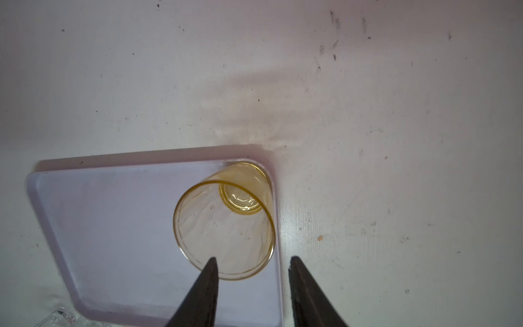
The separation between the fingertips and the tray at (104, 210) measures 287 millimeters.
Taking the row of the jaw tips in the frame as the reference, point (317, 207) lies above it.
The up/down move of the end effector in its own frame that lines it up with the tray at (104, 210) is 97 millimeters down.
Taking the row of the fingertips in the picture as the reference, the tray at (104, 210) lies above it.
